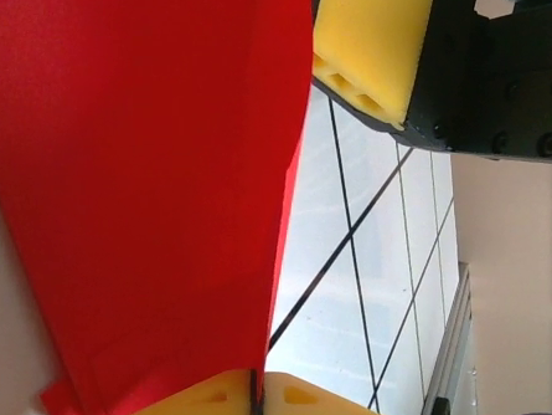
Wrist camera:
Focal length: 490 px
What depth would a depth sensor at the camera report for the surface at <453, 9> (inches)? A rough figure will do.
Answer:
6 inches
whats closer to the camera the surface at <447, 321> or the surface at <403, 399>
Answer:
the surface at <403, 399>
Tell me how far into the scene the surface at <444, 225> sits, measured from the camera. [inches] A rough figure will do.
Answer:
19 inches
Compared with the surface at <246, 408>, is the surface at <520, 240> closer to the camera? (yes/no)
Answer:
no
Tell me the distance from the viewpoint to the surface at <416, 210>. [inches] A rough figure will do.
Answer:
14 inches
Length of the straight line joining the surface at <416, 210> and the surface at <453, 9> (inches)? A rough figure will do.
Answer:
9 inches
